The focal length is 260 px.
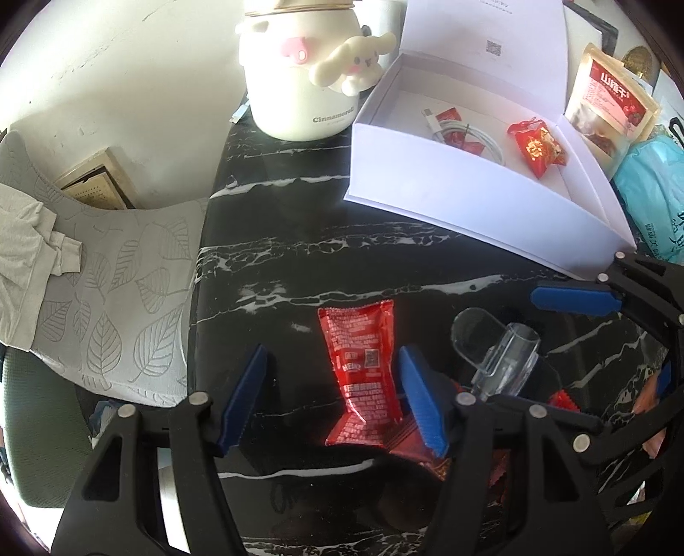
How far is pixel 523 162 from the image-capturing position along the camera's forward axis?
0.194m

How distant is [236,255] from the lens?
148 millimetres

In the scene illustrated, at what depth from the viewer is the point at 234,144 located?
0.672ft

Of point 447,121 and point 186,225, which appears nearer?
point 447,121

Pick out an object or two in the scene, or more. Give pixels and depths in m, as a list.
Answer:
- black worktop (299, 240): 0.152 m
- red sachet (362, 373): 0.107 m

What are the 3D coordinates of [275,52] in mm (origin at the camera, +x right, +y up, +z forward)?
(-36, 138, 117)

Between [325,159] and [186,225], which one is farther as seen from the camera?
[186,225]

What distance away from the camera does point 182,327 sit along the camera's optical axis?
0.402 meters

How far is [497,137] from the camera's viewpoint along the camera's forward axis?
0.212 m

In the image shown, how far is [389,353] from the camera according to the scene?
0.371 ft

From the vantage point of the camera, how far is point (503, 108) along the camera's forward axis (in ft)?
0.714

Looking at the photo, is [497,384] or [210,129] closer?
[497,384]

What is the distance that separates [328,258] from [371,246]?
26 millimetres

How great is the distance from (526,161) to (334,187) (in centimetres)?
20.5

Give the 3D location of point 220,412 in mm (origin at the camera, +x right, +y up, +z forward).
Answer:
(-36, -44, 70)

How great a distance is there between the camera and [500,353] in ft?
0.332

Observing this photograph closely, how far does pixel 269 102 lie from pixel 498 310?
0.207m

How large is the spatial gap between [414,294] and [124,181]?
76.0 cm
